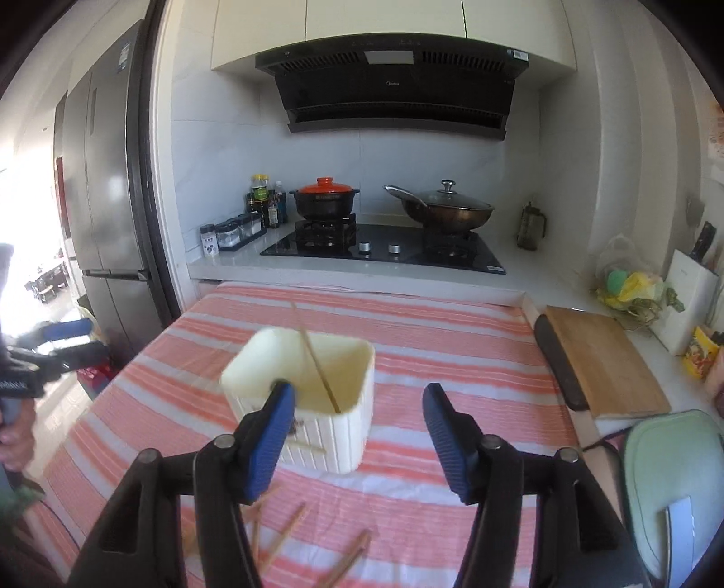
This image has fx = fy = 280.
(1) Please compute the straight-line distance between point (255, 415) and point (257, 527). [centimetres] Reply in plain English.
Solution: The estimated distance from point (257, 527) to point (255, 415) is 26.7 cm.
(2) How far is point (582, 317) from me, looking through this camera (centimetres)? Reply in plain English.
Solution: Point (582, 317) lies at roughly 46.8 cm from the camera.
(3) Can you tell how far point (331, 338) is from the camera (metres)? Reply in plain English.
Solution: In this image, the depth of point (331, 338) is roughly 0.354 m.
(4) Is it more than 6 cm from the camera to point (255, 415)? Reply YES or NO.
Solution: YES
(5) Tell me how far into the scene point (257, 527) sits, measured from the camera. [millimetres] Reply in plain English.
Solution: The range from the camera to point (257, 527) is 232 mm.
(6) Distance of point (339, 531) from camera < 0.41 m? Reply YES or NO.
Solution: YES
